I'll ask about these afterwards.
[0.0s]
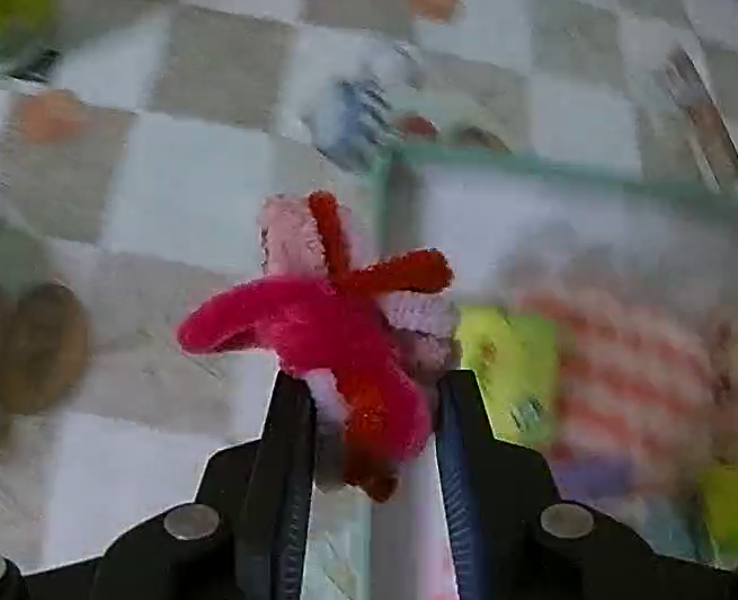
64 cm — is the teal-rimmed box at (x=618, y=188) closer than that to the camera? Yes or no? yes
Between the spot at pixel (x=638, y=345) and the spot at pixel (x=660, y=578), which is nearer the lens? That's the spot at pixel (x=660, y=578).
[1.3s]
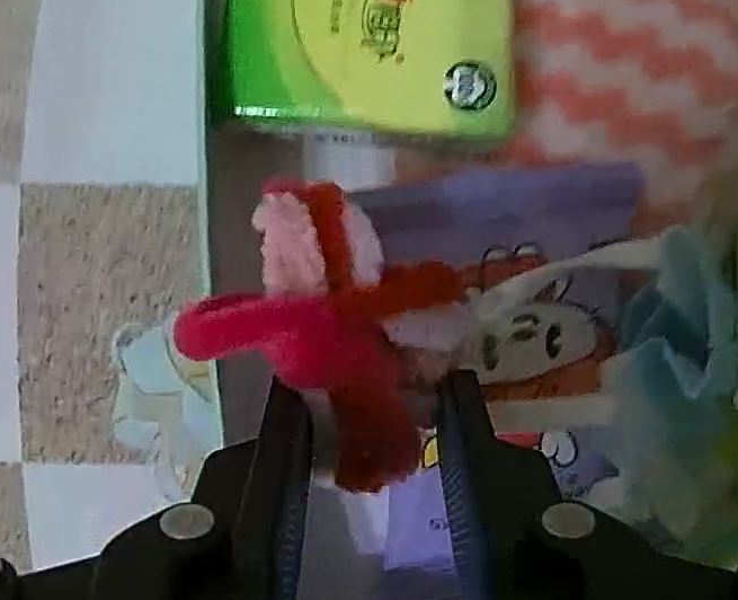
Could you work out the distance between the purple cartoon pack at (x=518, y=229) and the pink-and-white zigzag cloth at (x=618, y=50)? Just about 5.0 cm.
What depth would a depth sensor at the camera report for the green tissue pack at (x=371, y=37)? Approximately 13.7 cm.
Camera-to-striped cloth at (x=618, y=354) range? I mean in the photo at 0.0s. Maybe 24.8 cm.
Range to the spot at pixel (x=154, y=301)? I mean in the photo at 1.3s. About 15.9 cm from the camera.
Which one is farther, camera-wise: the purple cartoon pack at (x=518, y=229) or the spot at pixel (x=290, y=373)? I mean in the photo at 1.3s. I'd go with the purple cartoon pack at (x=518, y=229).
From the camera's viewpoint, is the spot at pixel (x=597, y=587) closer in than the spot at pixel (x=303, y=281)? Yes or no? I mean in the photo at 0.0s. yes
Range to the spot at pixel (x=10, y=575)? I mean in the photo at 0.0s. Its depth is about 6.9 cm.
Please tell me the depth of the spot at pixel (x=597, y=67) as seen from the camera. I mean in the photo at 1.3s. It's roughly 14.4 cm from the lens.
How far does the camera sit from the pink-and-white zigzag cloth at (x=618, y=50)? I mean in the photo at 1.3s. Roughly 14.2 cm.
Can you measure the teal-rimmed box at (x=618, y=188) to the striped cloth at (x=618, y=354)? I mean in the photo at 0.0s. About 9.2 cm.
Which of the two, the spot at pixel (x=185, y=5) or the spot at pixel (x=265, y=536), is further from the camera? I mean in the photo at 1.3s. The spot at pixel (x=185, y=5) is further.
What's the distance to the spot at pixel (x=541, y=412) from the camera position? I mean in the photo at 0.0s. Approximately 23.4 cm.
